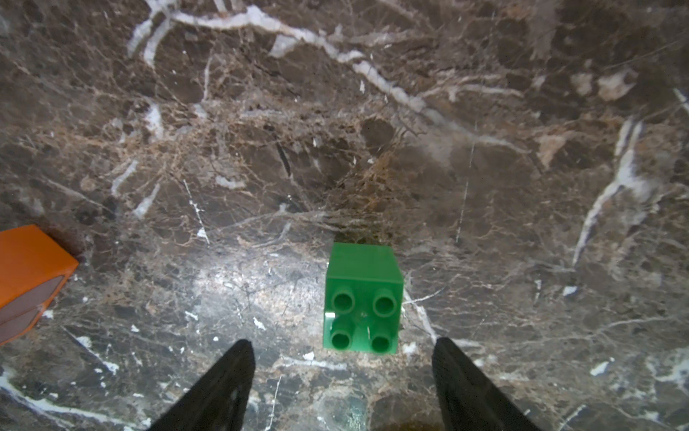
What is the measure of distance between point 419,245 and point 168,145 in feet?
0.464

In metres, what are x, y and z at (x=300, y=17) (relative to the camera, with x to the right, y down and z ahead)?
(-0.020, -0.085, 0.111)

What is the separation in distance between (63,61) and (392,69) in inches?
6.37

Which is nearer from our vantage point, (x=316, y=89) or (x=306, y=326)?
(x=316, y=89)

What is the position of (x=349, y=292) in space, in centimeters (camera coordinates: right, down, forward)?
(0.2, 2.8, 9.3)

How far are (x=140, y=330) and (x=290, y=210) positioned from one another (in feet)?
0.401

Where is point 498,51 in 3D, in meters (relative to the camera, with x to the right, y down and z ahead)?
(0.071, -0.069, 0.111)

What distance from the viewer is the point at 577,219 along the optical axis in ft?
0.411

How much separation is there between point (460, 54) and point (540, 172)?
67 millimetres

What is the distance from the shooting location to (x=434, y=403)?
154 mm

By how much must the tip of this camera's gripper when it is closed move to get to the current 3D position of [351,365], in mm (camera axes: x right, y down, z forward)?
(4, 37, 55)

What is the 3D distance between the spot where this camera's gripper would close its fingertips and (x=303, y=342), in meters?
0.062

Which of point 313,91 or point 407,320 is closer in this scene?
point 313,91

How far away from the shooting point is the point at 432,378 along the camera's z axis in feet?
0.490

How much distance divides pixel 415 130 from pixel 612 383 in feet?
0.607

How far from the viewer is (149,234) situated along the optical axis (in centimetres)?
13.7

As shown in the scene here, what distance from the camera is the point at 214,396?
0.068 meters

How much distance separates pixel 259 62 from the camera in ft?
0.380

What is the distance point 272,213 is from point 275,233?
0.011m

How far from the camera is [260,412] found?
6.33 inches

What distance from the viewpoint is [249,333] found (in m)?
0.148

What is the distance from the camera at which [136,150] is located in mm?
127

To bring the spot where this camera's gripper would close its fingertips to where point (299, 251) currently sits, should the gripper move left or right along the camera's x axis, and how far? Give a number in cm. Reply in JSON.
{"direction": "left", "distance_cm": 2.5}

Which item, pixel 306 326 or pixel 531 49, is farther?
pixel 306 326

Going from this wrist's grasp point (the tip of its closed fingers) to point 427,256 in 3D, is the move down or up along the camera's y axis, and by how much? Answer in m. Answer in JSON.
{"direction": "up", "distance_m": 0.029}
